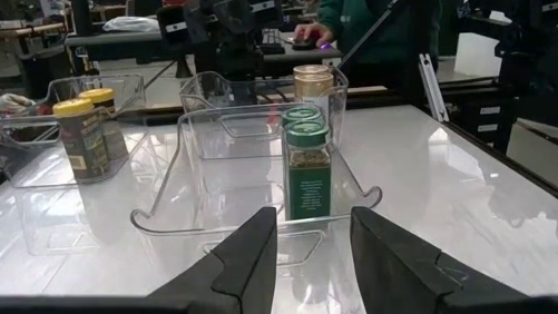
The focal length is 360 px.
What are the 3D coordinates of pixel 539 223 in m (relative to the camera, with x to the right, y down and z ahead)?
(0.272, 0.069, 0.370)

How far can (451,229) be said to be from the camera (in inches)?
14.54

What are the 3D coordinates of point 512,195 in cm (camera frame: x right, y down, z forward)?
(27.7, 4.5, 42.1)

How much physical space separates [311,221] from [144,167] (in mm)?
301

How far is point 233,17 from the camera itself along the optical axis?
50.3 centimetres

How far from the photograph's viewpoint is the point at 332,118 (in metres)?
0.561

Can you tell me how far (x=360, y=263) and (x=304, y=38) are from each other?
3.685ft

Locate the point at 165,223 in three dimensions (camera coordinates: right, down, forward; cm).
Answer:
(-12.9, 7.5, 40.9)

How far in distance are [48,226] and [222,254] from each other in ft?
1.417

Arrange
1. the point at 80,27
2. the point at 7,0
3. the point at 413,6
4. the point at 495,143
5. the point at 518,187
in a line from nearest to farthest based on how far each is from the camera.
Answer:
the point at 518,187 → the point at 413,6 → the point at 495,143 → the point at 80,27 → the point at 7,0

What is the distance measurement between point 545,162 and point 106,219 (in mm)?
2891

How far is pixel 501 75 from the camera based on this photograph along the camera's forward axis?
82.1cm

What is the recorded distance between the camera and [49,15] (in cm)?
437.4

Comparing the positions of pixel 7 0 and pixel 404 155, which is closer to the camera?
pixel 404 155

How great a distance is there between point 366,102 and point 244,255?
2.447ft

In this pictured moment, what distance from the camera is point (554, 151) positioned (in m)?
2.620

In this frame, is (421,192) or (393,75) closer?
(421,192)

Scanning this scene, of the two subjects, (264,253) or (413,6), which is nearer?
(264,253)

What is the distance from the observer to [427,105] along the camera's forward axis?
0.760 metres

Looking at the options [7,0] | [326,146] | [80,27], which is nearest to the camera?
[326,146]

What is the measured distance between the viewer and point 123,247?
1.226 feet

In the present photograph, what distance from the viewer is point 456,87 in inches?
32.32

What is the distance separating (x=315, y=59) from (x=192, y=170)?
2.236ft
